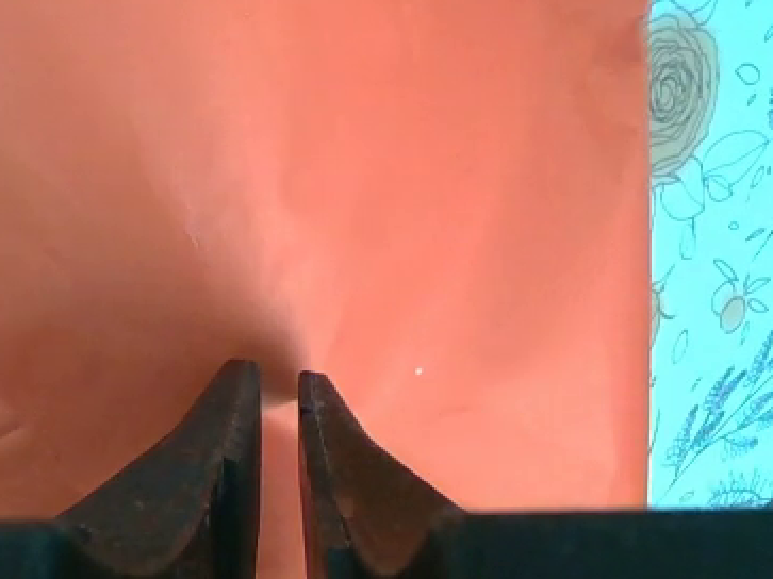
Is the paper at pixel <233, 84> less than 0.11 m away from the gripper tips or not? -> yep
